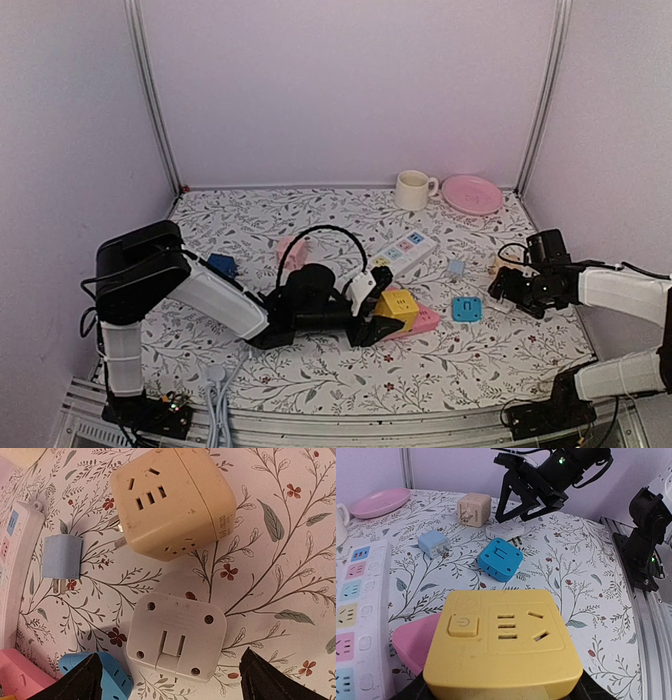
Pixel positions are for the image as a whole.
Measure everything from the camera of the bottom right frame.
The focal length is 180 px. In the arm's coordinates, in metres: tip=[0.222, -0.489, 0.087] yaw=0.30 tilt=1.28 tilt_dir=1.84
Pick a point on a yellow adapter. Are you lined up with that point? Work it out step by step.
Yellow adapter: pixel (503, 637)
Spot straight below the gripper: (503, 662)
Offset right in the image ≈ -0.003 m
Offset up in the image ≈ -0.001 m
Image right, in the arm's axes = (cos(yaw), sin(yaw)) = (cos(0.30), sin(0.30)) = (0.955, 0.296)
Image up, in the arm's axes = (-sin(yaw), cos(yaw)) = (-0.296, 0.955)
Move = offset right × image right + offset up × image up = -0.003 × (0.955, 0.296) + (-0.001) × (-0.296, 0.955) = (-0.003, -0.002) m
New position = tip + move = (0.222, -0.489) + (-0.003, -0.002) = (0.219, -0.491) m
Distance to move = √((-0.003)² + (-0.002)²) = 0.004 m
Lined up (within 0.02 m)? 0.004 < 0.02, so yes
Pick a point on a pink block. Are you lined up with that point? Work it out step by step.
Pink block: pixel (414, 642)
Spot straight below the gripper: (503, 662)
Offset right in the image ≈ -0.064 m
Offset up in the image ≈ 0.016 m
Image right, in the arm's axes = (cos(yaw), sin(yaw)) = (cos(0.30), sin(0.30)) = (0.955, 0.296)
Image up, in the arm's axes = (-sin(yaw), cos(yaw)) = (-0.296, 0.955)
Move = offset right × image right + offset up × image up = -0.064 × (0.955, 0.296) + 0.016 × (-0.296, 0.955) = (-0.066, -0.004) m
New position = tip + move = (0.222, -0.489) + (-0.066, -0.004) = (0.156, -0.493) m
Distance to move = √((-0.066)² + (-0.004)²) = 0.066 m
Lined up (within 0.02 m)? 0.066 ≥ 0.02, so no
